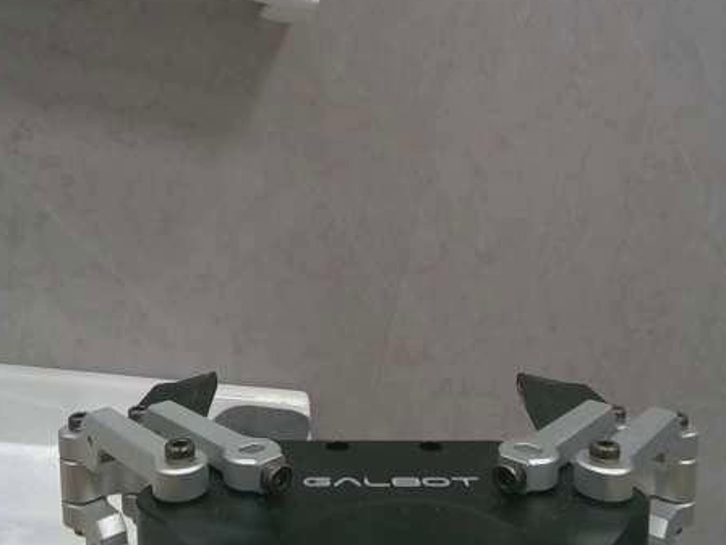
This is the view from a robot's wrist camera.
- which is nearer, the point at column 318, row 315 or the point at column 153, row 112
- the point at column 153, row 112
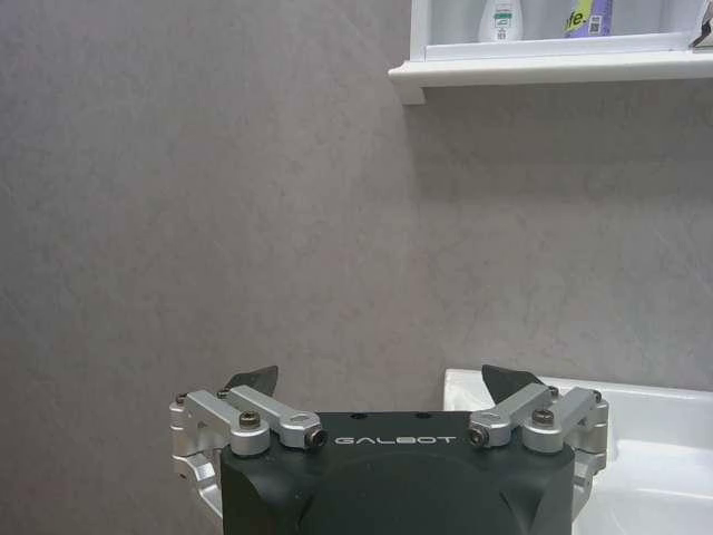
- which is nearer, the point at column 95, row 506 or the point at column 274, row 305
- the point at column 274, row 305
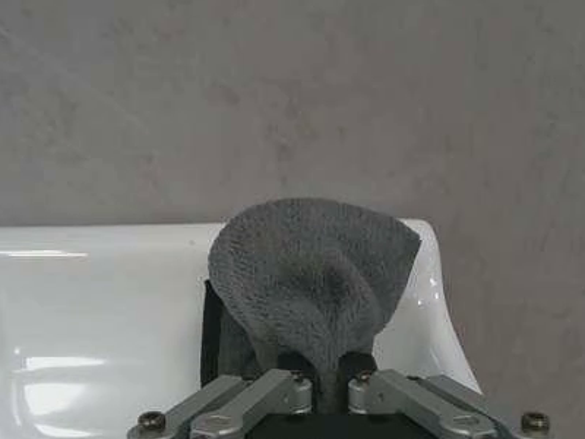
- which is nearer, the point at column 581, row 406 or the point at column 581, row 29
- the point at column 581, row 29
